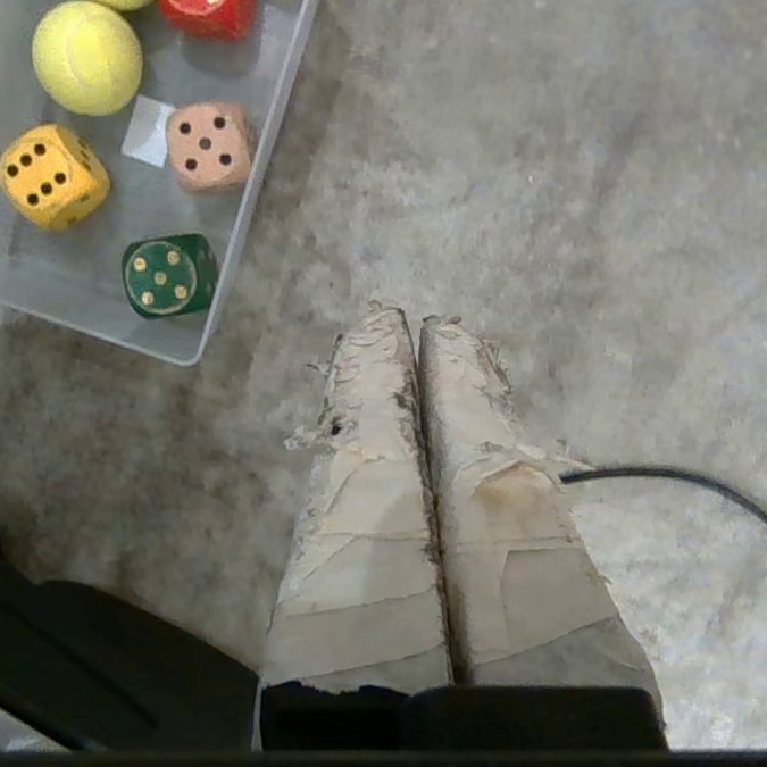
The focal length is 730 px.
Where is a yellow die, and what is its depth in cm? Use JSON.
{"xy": [52, 175], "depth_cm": 45.8}
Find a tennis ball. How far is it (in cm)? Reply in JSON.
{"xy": [86, 55], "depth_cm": 44.1}
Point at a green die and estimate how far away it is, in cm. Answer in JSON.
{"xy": [168, 276], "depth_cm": 46.5}
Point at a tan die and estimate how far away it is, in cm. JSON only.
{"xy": [210, 146], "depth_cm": 45.7}
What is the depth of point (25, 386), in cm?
53.8
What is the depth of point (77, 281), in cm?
52.2
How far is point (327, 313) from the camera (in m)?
0.517
